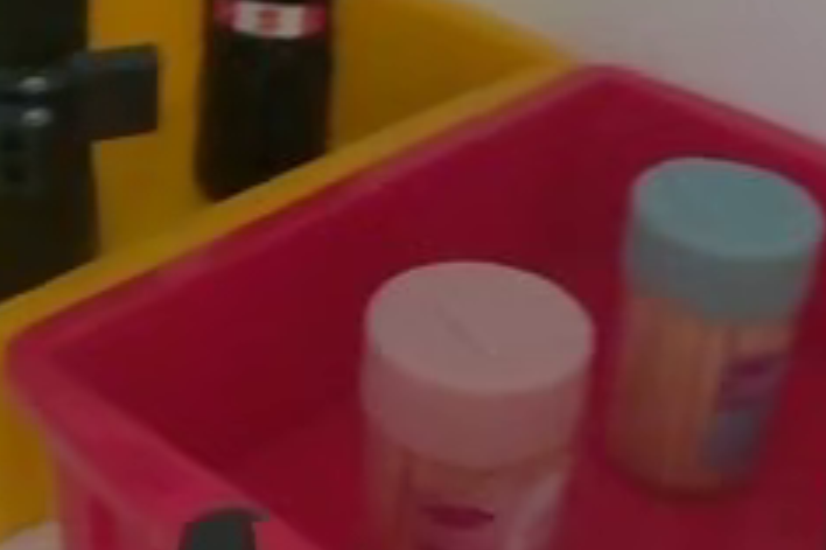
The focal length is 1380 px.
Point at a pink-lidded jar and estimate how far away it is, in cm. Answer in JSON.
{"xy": [474, 348], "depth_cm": 29.2}
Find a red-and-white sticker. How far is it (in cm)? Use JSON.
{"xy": [250, 15], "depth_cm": 43.7}
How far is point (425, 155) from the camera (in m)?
0.387
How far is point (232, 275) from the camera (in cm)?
33.5
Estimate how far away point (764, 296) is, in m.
0.340
